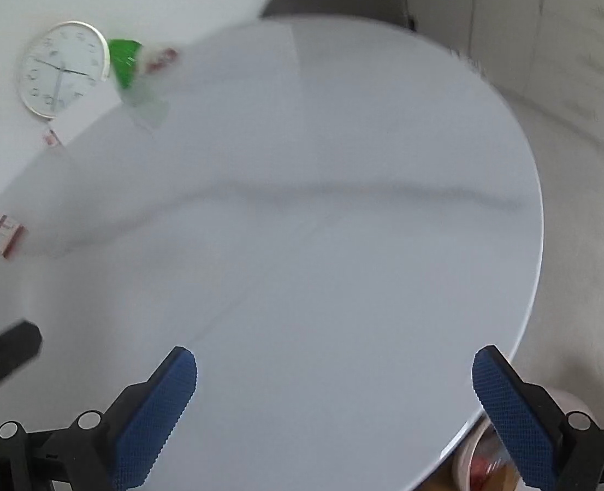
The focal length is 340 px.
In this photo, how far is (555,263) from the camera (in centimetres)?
101.9

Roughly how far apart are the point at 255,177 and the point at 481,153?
30.4 cm

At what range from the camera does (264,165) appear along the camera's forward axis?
44.7 centimetres

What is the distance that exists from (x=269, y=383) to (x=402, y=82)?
50.9 centimetres

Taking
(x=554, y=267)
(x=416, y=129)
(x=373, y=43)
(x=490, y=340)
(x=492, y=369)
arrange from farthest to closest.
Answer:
1. (x=554, y=267)
2. (x=373, y=43)
3. (x=416, y=129)
4. (x=490, y=340)
5. (x=492, y=369)

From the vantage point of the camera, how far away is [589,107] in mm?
1198

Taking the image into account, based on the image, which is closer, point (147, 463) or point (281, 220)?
point (147, 463)

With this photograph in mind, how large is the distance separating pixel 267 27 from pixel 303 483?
1.004 metres

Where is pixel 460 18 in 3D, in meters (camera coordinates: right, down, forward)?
(0.884, -1.344, 1.479)

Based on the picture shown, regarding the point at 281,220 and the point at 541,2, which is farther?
the point at 541,2

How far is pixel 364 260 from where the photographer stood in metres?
0.336

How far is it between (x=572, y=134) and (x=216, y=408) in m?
2.077

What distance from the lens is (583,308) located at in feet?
2.937

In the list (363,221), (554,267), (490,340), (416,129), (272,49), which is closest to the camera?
(490,340)

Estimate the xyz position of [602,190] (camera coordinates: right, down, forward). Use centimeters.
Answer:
(145.5, -29.2, 114.1)

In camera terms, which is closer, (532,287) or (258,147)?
(532,287)

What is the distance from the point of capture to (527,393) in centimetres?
7.2

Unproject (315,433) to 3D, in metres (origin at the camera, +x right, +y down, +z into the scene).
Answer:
(0.009, 0.157, 0.252)

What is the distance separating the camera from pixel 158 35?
75.1 cm

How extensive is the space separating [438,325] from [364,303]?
0.073m

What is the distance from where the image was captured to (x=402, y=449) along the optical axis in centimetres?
23.0

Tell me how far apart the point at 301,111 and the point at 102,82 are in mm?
547

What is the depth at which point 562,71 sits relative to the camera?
120.9 cm
